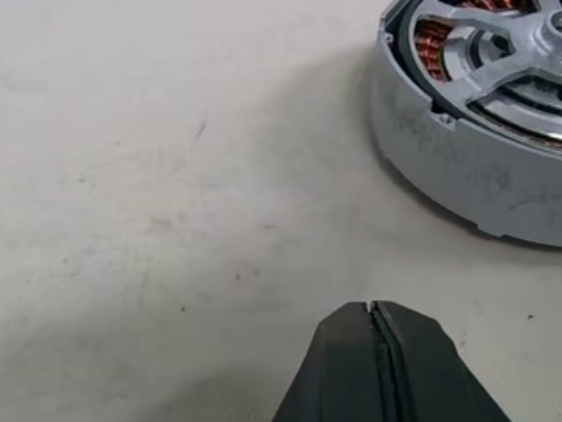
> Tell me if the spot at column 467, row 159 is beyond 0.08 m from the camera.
Yes
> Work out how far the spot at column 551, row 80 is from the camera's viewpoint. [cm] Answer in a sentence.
The spot at column 551, row 80 sits 14.0 cm from the camera.
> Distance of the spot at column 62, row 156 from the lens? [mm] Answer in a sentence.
The spot at column 62, row 156 sits 155 mm from the camera.
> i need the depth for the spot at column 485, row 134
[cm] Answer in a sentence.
The camera is separated from the spot at column 485, row 134 by 12.2 cm.
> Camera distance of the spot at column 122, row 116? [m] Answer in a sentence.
Measured from the camera, the spot at column 122, row 116 is 0.166 m away.
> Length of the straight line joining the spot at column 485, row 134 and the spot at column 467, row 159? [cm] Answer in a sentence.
The actual distance between the spot at column 485, row 134 and the spot at column 467, row 159 is close to 0.7 cm.
